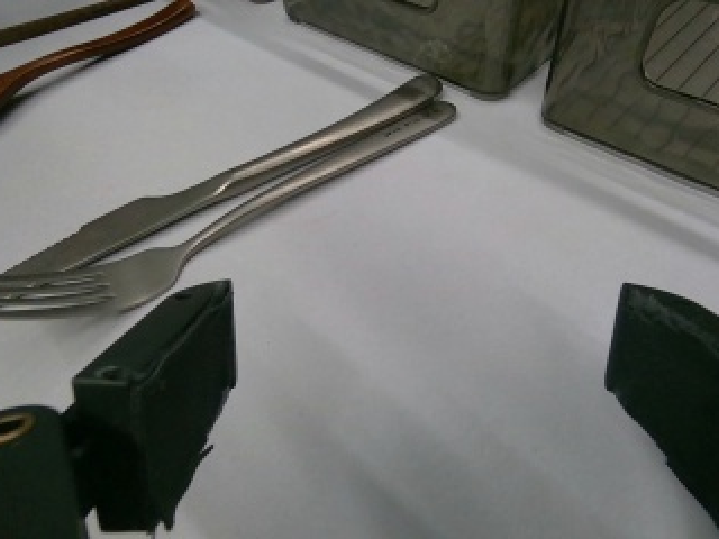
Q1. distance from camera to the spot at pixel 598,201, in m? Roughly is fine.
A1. 0.17 m.

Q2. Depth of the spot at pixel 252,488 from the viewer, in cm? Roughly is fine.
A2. It's roughly 12 cm from the lens.

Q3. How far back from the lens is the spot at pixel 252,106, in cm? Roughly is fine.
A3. About 23 cm from the camera.

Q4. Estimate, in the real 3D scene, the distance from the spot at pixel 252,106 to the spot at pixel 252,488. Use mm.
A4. Best guess: 172 mm.

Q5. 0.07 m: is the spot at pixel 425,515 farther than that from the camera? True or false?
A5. true

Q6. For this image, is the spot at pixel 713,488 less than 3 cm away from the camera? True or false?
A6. false

